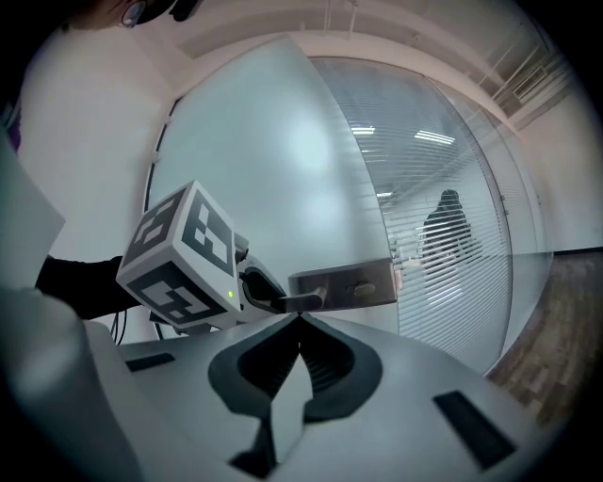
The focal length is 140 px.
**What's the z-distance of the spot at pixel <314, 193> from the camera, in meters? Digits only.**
0.431

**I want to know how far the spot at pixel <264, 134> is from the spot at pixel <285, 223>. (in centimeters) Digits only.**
34.5

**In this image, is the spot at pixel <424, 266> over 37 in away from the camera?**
No

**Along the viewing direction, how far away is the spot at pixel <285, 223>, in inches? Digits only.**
16.7

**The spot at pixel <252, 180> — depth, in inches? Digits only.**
16.6

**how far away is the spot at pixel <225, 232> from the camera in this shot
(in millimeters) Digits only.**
105

